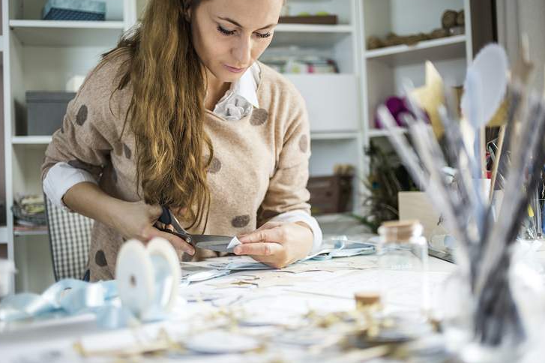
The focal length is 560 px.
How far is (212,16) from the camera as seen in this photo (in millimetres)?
1052

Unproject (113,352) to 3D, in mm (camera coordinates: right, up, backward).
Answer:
(-149, -161, -526)

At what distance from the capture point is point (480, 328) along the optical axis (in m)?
0.50

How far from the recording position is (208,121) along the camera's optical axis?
122 cm

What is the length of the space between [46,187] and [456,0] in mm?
2051

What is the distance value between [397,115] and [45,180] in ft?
5.44

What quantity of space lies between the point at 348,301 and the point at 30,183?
7.09 ft

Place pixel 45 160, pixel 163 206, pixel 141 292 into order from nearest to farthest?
pixel 141 292 → pixel 163 206 → pixel 45 160

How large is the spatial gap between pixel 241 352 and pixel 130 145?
75cm

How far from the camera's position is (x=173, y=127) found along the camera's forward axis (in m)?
1.11

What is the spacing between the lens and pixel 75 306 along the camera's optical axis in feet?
2.34

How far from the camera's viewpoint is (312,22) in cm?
252

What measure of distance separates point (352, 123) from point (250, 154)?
1392 millimetres

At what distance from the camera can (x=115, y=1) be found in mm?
2570

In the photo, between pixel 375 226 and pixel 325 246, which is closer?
pixel 325 246

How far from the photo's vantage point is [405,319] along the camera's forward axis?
2.03 ft

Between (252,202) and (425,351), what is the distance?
77 centimetres

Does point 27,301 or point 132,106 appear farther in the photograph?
point 132,106

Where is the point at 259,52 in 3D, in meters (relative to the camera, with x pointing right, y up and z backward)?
(-0.03, 0.26, -1.13)

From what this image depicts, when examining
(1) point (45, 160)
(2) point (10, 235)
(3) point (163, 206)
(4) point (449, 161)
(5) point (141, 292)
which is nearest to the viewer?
(5) point (141, 292)

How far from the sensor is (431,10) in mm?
2624

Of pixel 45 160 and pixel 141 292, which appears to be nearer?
pixel 141 292

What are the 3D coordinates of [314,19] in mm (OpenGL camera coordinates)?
(189, 727, -2515)
